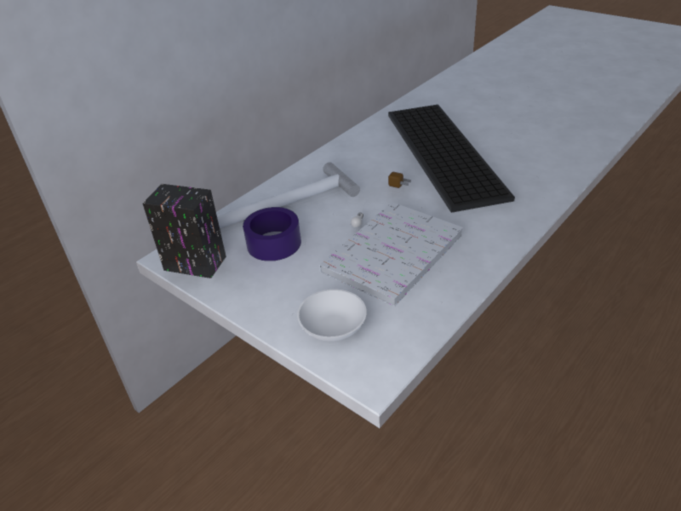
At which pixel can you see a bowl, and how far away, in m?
(331, 314), 0.957 m

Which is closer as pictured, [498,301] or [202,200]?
[202,200]

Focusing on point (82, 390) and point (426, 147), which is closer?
point (426, 147)

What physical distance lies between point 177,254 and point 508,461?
0.970 metres

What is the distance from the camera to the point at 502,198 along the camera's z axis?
3.821 feet

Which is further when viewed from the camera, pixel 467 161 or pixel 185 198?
pixel 467 161

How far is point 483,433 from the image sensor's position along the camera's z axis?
1.550m

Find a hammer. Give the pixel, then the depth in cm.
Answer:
(294,195), 120.3 cm

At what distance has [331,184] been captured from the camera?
1233mm

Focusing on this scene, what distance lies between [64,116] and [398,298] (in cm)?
75.6

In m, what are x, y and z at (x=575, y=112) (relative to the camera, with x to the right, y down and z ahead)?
(0.563, -0.342, 1.450)

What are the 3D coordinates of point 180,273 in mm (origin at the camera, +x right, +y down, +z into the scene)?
(-283, 32, 1065)

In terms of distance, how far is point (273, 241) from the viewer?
1050mm

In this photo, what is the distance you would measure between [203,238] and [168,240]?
0.212ft

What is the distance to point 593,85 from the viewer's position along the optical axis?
156.1 cm

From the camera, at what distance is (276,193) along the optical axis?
4.098ft

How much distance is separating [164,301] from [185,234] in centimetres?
64.1

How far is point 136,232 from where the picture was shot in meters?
1.431

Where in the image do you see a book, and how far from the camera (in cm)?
(392, 252), 104.9 cm

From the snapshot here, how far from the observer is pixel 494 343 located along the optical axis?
1.785 m
